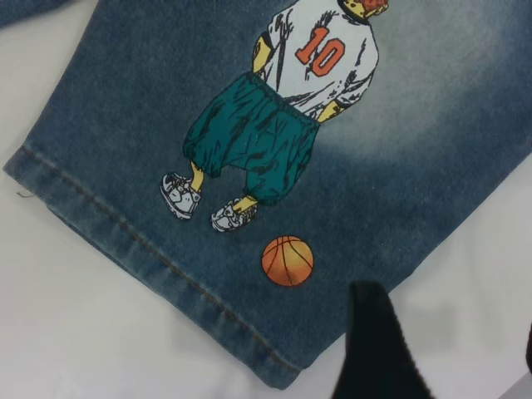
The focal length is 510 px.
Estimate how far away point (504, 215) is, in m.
0.288
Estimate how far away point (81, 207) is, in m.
0.269
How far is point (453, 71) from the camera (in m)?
0.274
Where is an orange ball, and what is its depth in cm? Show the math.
Pixel: (287, 257)
Edge pixels: (270, 243), (306, 278)
Apparent span = sqrt((306 - 270)^2 + (278 - 243)^2) = 50 px
Actual span: about 2.8 cm
Distance = focal length * actual span / apparent span = 510 * 2.8 / 50 = 28.6 cm
